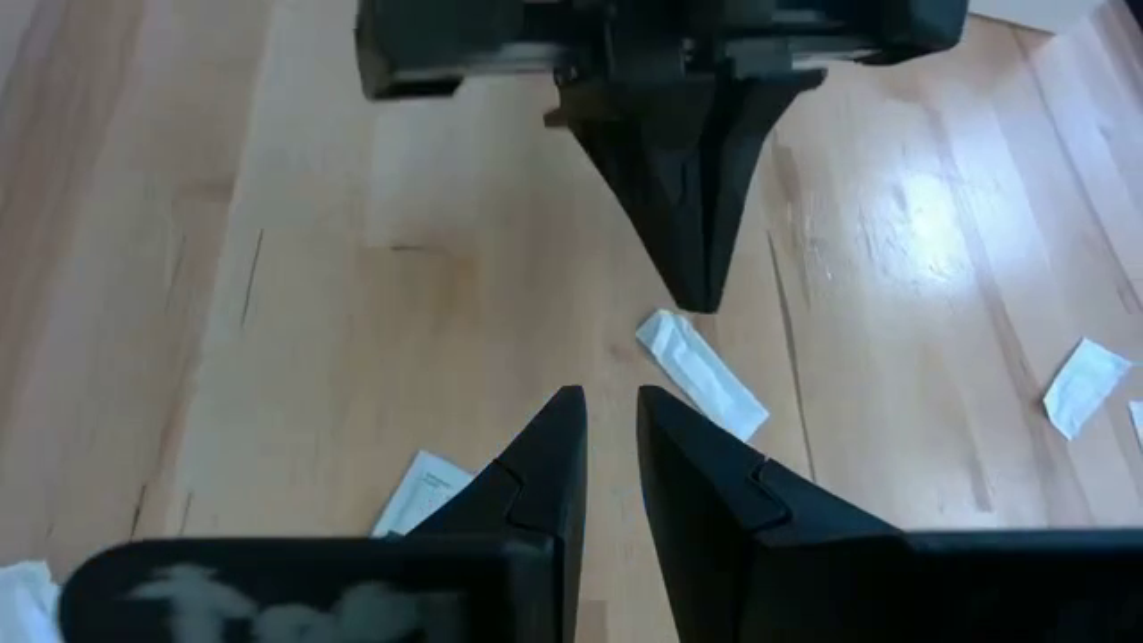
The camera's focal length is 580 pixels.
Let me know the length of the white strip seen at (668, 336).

close to 6.1 cm

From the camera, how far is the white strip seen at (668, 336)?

Around 23.4 cm.

